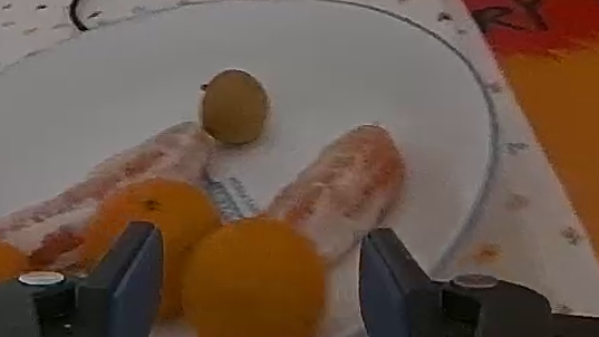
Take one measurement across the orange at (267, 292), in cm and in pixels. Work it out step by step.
Real span ≈ 3.6 cm
Edge pixels: (183, 292), (325, 292)
Apparent span = 325 - 183 = 142 px
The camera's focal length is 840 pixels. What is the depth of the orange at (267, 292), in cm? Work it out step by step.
Distance from the camera = focal length · real span / apparent span = 840 · 3.6 / 142 = 21.3 cm
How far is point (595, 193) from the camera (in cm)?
25.8
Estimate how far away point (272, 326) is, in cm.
19.9
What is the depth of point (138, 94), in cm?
33.2
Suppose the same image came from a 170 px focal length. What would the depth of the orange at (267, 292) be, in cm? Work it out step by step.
Distance from the camera = focal length · real span / apparent span = 170 · 3.6 / 142 = 4.3 cm
